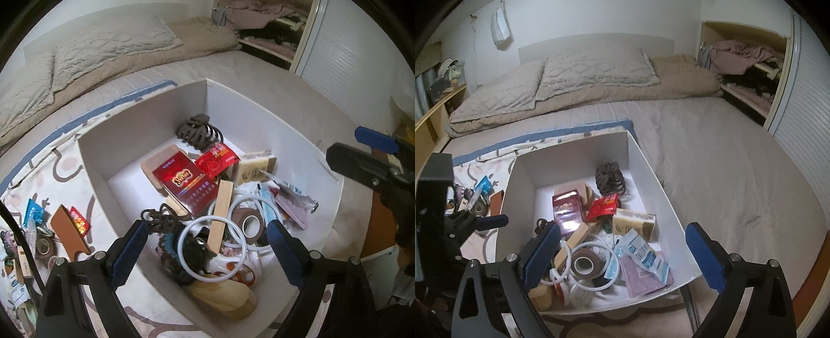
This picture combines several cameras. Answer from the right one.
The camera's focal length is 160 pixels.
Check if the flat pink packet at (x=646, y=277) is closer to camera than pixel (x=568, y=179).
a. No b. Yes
b.
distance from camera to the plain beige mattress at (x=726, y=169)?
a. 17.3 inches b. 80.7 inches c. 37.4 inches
a.
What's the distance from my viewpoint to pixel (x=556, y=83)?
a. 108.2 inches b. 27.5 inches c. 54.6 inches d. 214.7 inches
b.
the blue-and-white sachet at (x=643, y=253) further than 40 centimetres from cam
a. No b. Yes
a.
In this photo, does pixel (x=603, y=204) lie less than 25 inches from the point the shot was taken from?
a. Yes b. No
a.
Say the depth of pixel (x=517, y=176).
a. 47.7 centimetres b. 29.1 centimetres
b.
